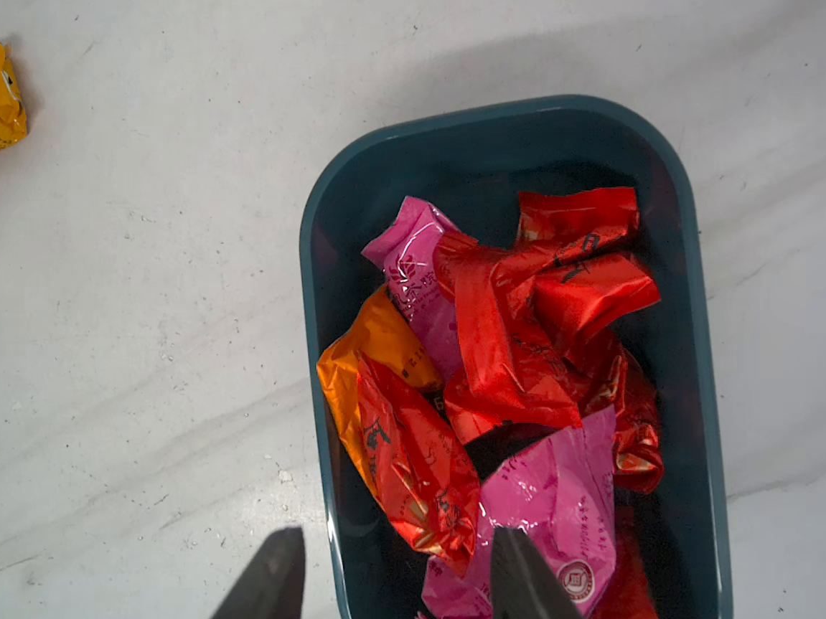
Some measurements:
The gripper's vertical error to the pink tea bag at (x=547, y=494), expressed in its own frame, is 6.8 centimeters down.
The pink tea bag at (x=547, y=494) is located 11.5 centimeters from the end effector's fingertips.
